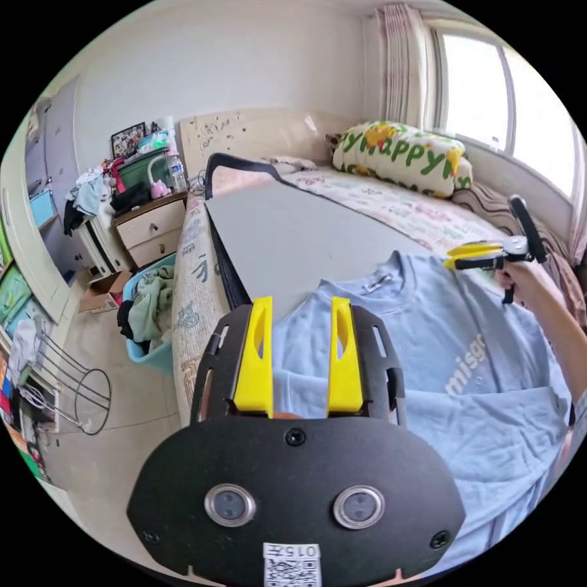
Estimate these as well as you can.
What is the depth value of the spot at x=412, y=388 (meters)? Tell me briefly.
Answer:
0.191 m.
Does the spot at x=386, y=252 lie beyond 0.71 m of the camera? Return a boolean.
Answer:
false
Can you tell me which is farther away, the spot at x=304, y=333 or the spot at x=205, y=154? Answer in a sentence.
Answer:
The spot at x=205, y=154 sits farther back.
